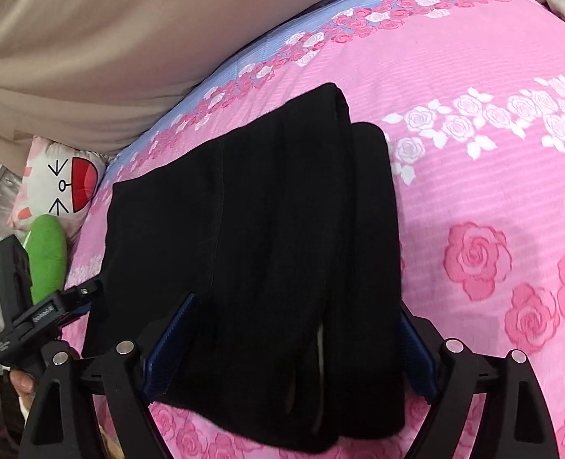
Operator: How far is the point at (480, 336) from me, looking through this camera in centimetres? A rough figure will do.
Robot: 8
Operator: How far is the point at (327, 316) from me, looking through this camera in centimetres? A rough figure will do.
Robot: 10
Operator: How far is the point at (462, 223) from me, looking through this camera in centimetres? A rough figure will do.
Robot: 11
Operator: How far is the point at (413, 29) from me, looking through this camera in centimetres? A rough figure will do.
Robot: 20
Operator: How far is the point at (158, 39) from me, looking through this camera in centimetres? A rough figure will do.
Robot: 36
